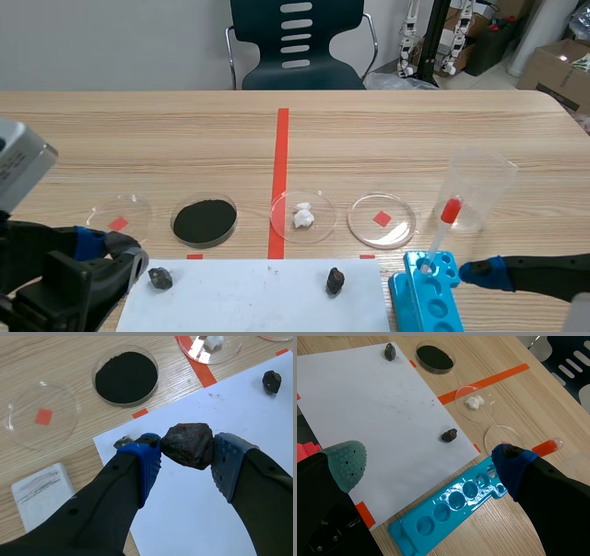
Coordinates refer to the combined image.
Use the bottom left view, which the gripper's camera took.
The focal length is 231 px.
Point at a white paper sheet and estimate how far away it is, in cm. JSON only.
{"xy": [211, 494], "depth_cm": 26.7}
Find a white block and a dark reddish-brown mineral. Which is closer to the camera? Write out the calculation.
White block: at (41, 487), depth: about 25.8 cm
Dark reddish-brown mineral: at (188, 444), depth: about 13.0 cm
Comparison: 13.0 < 25.8
Closer: dark reddish-brown mineral
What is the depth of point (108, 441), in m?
0.286
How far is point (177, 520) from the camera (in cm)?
26.0
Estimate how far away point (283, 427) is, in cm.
29.0
